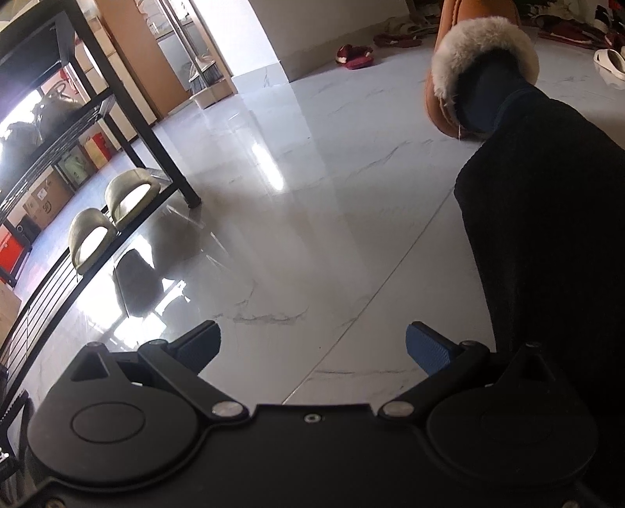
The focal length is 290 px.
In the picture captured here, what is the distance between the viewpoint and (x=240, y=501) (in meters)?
0.033

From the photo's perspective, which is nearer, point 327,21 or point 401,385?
point 401,385

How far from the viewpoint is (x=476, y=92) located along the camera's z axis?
245 mm

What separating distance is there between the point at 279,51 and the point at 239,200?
77.6cm

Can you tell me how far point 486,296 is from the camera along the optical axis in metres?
0.176

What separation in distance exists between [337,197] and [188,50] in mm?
1383

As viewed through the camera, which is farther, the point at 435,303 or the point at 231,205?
the point at 231,205

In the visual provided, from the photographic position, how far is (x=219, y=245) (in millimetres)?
358

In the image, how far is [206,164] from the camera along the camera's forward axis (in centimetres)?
61.1

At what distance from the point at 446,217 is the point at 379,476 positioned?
0.252 metres

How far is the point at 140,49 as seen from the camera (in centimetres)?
166.9

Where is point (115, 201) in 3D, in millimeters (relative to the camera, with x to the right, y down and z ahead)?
(-337, -97, 407)

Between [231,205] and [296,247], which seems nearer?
[296,247]

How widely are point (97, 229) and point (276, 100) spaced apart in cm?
63.9

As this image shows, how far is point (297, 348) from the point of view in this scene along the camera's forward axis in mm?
221

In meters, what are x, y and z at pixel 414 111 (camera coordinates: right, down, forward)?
(0.169, -0.245, 0.424)

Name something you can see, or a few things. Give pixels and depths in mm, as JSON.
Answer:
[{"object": "rack leg", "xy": [147, 135], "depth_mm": 369}, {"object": "tan fur-trimmed boot", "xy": [481, 50], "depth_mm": 212}]

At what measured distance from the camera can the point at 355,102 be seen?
1.763ft
